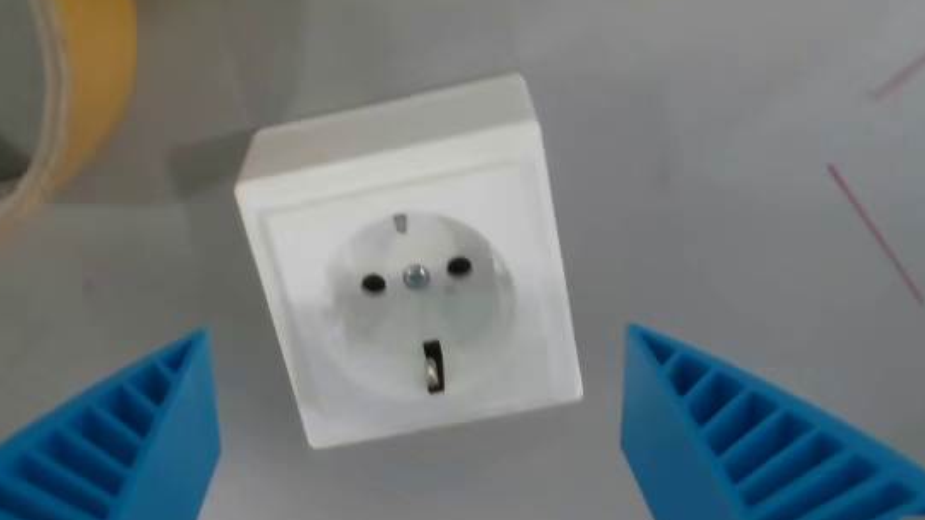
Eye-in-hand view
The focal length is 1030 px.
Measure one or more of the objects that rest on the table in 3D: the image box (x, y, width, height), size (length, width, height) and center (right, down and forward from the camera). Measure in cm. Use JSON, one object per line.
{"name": "white power socket", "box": [236, 75, 347, 373], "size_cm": [6.0, 5.9, 5.1], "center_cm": [-1.0, -0.2, 22.8]}

